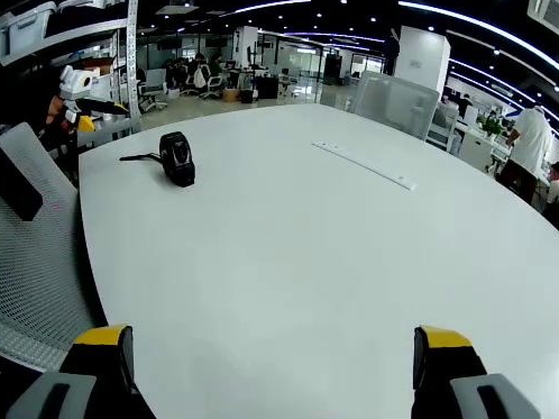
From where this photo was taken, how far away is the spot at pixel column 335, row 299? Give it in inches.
I'd estimate 10 in.
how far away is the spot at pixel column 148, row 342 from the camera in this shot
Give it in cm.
Roughly 18 cm.
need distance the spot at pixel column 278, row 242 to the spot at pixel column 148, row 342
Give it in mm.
approx 208 mm
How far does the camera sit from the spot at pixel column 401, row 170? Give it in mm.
Around 594 mm.
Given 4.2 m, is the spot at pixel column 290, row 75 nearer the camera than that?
no
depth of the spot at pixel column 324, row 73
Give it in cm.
Looks like 559 cm.
